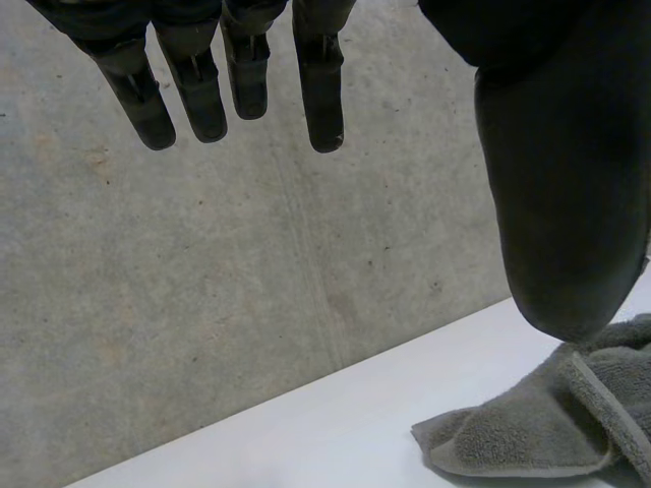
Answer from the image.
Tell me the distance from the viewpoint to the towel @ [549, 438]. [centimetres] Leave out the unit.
31.2
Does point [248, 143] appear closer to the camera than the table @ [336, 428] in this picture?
no
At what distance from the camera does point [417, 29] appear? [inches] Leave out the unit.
27.3
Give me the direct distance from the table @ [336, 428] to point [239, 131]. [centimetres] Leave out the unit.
43.6
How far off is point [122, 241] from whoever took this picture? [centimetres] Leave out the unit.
54.7
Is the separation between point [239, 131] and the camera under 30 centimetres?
no
